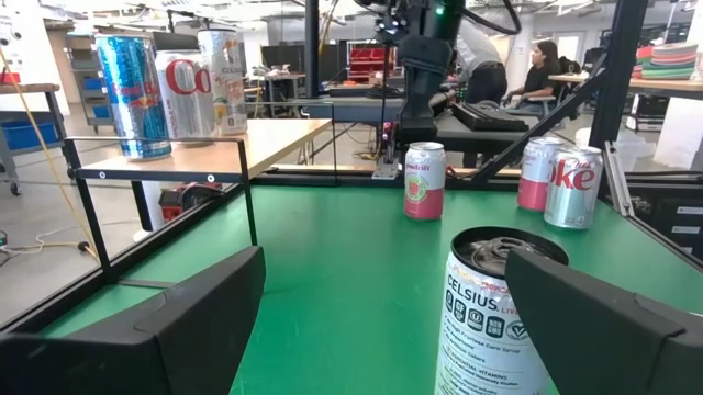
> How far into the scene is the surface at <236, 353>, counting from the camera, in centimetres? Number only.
8.7
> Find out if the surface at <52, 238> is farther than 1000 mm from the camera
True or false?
true
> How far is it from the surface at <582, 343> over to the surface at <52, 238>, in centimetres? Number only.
355.1
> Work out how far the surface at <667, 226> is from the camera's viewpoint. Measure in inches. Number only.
25.1
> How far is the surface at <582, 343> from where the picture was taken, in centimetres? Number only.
7.7
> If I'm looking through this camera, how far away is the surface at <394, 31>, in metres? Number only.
0.483
